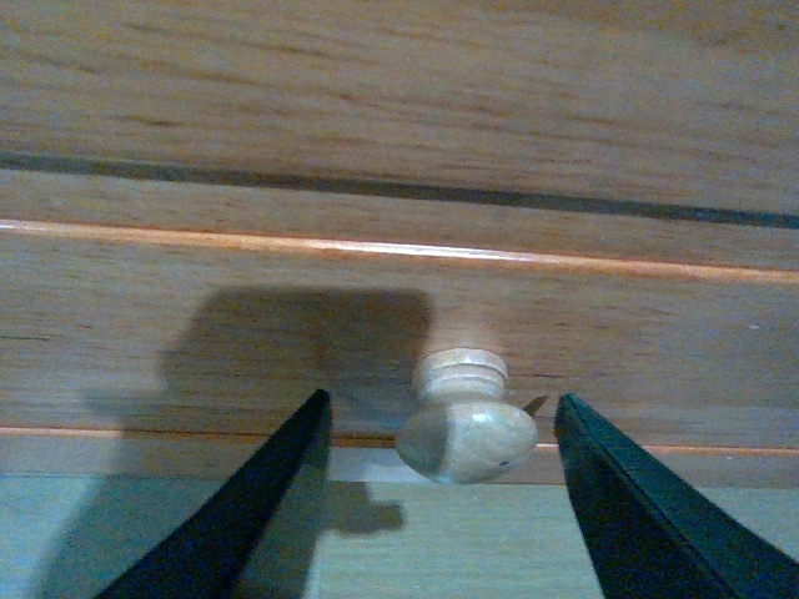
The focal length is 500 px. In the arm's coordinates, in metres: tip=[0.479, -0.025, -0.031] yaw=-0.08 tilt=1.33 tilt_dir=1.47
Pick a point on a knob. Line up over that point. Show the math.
Knob: at (465, 431)
Spot straight below the gripper: (442, 411)
Gap right in the image ~ 0.000 m
Gap up in the image ~ -0.013 m
Image right, in the arm's axes = (cos(yaw), sin(yaw)) = (cos(-0.08), sin(-0.08)) = (0.997, -0.080)
Image up, in the arm's axes = (-sin(yaw), cos(yaw)) = (0.080, 0.997)
Move = gap right * image right + gap up * image up = 0.000 * (0.997, -0.080) + (-0.013) * (0.080, 0.997) = (-0.001, -0.013) m
Target = tip + move = (0.479, -0.025) + (-0.001, -0.013) = (0.478, -0.038) m
Length of the move = sqrt((-0.001)**2 + (-0.013)**2) = 0.013 m
Already lined up (within 0.02 m)? 0.013 < 0.02, so yes
